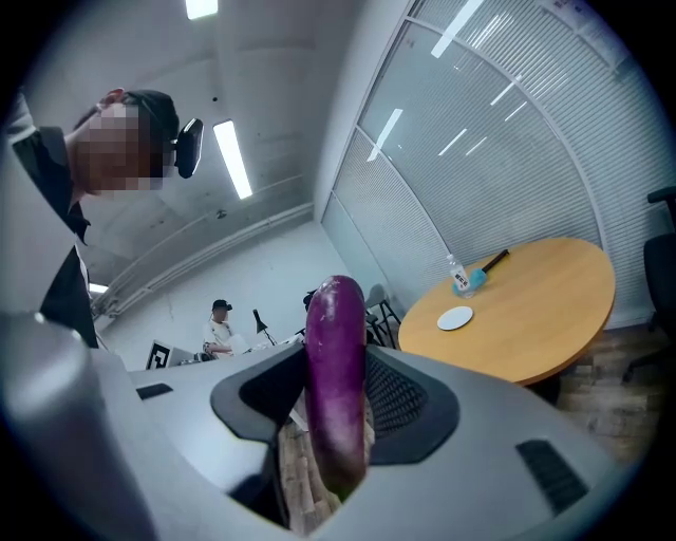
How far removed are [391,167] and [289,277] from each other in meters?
2.66

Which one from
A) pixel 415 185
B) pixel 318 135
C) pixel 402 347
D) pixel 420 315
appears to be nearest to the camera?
pixel 402 347

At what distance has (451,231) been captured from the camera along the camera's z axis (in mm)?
1122

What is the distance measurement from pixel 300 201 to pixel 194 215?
236.7 cm

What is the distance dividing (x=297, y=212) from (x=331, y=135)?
5.601 ft

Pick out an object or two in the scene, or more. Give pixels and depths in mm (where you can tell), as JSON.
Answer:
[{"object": "glossy purple eggplant", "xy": [336, 370], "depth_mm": 92}, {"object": "round orange wooden desk", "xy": [528, 308]}]

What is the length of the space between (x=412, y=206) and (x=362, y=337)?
1.54 metres

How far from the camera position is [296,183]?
3.11 m

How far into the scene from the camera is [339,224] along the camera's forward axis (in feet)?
9.01

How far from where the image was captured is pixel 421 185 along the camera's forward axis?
114.5 cm

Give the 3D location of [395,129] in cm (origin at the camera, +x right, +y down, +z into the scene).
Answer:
(48.1, -115.4, 103.5)

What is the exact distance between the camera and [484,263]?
32.96 inches

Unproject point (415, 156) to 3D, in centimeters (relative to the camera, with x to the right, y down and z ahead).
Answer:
(62.2, -88.9, 104.8)

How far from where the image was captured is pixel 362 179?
1703mm

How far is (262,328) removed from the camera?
155.6 cm

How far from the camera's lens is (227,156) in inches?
52.57

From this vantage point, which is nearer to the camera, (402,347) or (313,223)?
(402,347)

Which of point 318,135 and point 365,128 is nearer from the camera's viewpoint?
point 365,128
